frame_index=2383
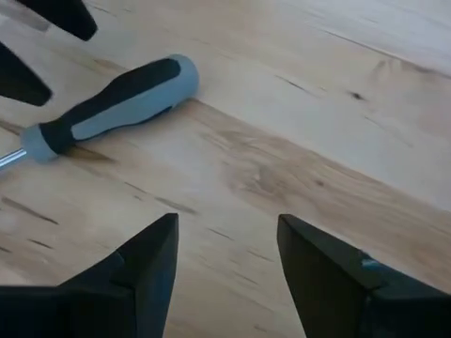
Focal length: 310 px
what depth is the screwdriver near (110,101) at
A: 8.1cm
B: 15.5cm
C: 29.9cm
B: 15.5cm
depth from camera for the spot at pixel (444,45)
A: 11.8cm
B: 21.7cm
B: 21.7cm
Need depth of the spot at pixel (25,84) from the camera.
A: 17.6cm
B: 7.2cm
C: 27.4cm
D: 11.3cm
D: 11.3cm
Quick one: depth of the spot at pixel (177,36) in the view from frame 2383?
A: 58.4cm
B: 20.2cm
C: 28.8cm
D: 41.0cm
B: 20.2cm
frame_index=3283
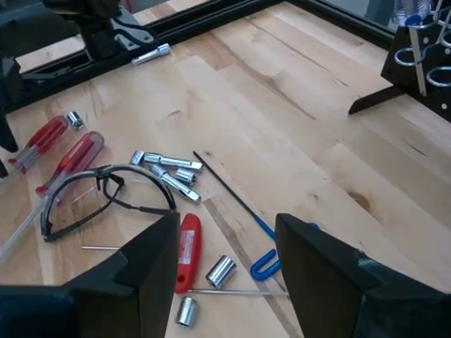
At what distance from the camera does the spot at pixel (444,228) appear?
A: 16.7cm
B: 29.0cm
B: 29.0cm
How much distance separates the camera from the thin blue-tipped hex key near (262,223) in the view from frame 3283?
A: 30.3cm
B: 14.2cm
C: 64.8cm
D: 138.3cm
A: 30.3cm
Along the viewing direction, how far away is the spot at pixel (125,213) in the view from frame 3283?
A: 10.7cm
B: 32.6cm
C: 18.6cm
B: 32.6cm
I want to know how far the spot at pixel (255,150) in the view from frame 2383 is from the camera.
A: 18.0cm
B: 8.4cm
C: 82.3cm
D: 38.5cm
A: 18.0cm
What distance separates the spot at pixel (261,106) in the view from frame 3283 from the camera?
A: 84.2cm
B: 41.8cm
B: 41.8cm
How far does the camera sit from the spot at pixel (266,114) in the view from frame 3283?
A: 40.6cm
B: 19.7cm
A: 40.6cm
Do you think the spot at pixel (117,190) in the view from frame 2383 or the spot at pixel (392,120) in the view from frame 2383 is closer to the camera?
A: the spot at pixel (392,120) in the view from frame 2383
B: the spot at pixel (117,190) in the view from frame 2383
B: the spot at pixel (117,190) in the view from frame 2383
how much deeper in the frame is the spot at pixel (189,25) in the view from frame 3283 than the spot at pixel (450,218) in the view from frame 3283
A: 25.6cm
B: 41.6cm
A: 25.6cm
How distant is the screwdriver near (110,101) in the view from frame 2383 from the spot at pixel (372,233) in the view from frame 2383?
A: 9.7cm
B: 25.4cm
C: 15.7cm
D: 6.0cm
C: 15.7cm
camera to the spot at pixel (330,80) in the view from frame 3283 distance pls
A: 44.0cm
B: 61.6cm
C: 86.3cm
A: 44.0cm
